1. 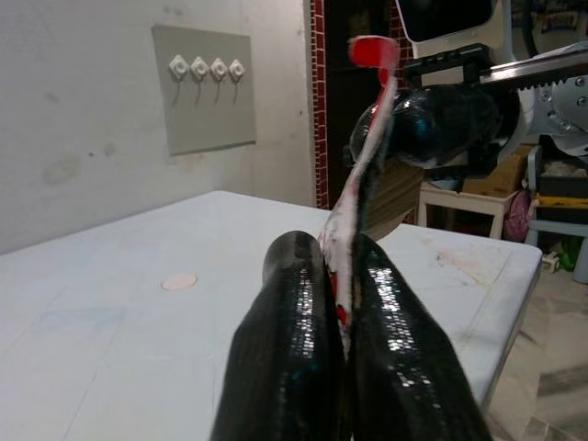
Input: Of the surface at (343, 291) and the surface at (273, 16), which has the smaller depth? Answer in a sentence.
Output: Measured from the camera, the closer of the surface at (343, 291) and the surface at (273, 16) is the surface at (343, 291).
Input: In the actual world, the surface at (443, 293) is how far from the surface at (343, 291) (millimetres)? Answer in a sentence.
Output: Measured in 3D, the distance from the surface at (443, 293) to the surface at (343, 291) is 417 millimeters.
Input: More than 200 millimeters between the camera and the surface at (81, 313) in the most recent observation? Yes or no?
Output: yes
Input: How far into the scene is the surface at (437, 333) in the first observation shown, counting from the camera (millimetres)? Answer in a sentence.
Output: The surface at (437, 333) in the first observation shown appears at a camera distance of 63 millimeters.
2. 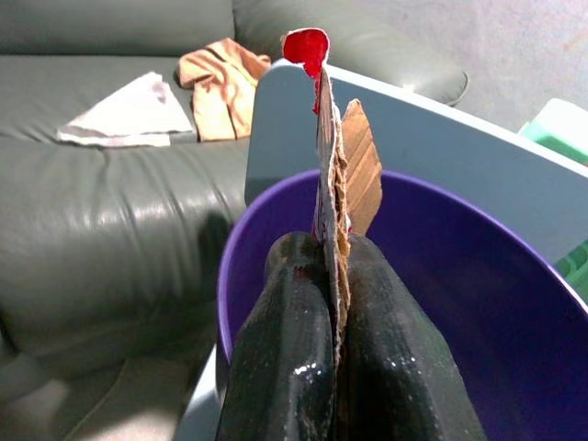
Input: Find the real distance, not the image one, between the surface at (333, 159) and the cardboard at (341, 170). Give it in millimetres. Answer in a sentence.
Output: The 3D distance between the surface at (333, 159) and the cardboard at (341, 170) comes to 4 millimeters.
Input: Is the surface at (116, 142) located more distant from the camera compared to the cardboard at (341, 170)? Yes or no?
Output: yes
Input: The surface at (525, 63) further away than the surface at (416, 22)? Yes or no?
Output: no
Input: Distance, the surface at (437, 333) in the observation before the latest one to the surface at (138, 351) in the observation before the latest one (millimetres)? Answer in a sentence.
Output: The surface at (437, 333) in the observation before the latest one and the surface at (138, 351) in the observation before the latest one sit about 383 millimeters from each other.
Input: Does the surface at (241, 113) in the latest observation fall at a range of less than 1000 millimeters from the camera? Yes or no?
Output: yes
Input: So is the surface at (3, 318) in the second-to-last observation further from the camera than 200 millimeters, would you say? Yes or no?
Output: yes
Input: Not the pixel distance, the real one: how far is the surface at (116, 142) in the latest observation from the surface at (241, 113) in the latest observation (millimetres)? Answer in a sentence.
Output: The surface at (241, 113) in the latest observation lies at a distance from the surface at (116, 142) in the latest observation of about 217 millimeters.
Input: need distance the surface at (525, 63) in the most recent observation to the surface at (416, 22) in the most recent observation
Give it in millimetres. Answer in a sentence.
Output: The real-world distance between the surface at (525, 63) in the most recent observation and the surface at (416, 22) in the most recent observation is approximately 343 millimeters.
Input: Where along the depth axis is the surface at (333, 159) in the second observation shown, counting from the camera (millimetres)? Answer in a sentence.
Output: The surface at (333, 159) in the second observation shown sits 75 millimeters from the camera.
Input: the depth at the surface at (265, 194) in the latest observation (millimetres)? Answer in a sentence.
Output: Seen from the camera, the surface at (265, 194) in the latest observation lies at a depth of 267 millimeters.
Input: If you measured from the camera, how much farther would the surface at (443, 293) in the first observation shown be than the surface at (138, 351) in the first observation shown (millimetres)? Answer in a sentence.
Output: Relative to the camera, the surface at (443, 293) in the first observation shown is deeper than the surface at (138, 351) in the first observation shown by 68 millimeters.
